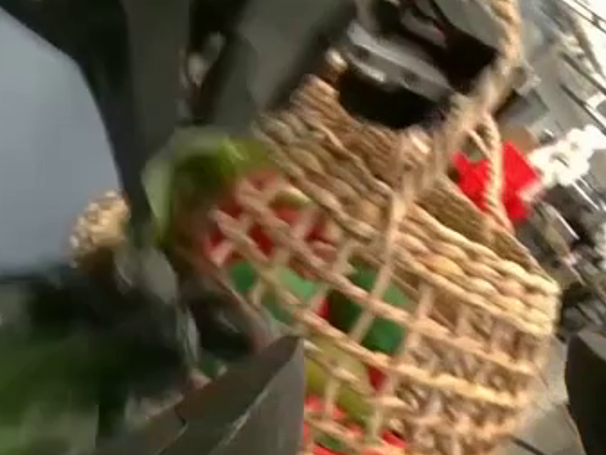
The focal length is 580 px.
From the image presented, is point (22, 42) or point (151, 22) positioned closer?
point (151, 22)

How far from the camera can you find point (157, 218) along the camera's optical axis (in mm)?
134

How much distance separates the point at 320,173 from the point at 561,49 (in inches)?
210.51

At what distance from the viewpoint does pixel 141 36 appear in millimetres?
138

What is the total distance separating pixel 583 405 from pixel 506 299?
0.208 metres

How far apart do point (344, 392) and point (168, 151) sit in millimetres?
173

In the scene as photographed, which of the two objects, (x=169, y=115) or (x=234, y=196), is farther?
(x=234, y=196)

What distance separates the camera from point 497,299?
0.286 meters

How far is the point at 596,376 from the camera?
8.6cm

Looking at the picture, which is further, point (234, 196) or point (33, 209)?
point (33, 209)

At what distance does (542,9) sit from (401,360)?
5477 millimetres

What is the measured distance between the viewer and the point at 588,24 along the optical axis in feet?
15.416

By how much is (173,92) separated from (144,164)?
0.018m

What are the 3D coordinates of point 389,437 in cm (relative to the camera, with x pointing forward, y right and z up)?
(28.3, 4.4, -10.5)

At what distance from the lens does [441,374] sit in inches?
11.05

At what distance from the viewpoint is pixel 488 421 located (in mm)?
309

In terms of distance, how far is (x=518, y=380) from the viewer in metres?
0.316

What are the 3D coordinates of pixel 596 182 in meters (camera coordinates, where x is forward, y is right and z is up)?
(4.760, 2.537, 0.394)

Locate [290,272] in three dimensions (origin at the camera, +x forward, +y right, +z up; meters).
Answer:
(0.278, -0.005, -0.022)

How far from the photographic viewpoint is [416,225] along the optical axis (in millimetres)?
275

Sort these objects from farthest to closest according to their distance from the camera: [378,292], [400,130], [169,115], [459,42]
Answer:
[378,292], [400,130], [459,42], [169,115]

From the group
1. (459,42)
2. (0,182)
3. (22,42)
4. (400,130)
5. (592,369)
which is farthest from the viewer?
(22,42)

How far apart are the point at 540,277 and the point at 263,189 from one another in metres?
0.156
